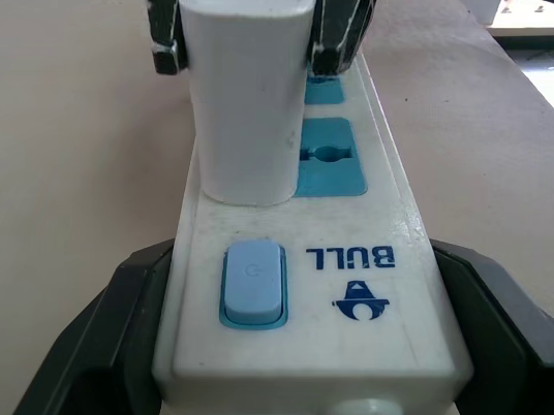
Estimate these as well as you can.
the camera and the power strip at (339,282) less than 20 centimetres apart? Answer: Yep
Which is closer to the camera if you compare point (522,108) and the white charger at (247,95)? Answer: The white charger at (247,95) is closer.
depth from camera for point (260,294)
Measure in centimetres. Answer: The camera is 7.8 centimetres from point (260,294).
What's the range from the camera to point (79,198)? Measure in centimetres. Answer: The depth is 14.5 centimetres.
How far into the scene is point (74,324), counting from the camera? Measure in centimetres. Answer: Maybe 6.6 centimetres.
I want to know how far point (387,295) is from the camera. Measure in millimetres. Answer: 82 millimetres, roughly.
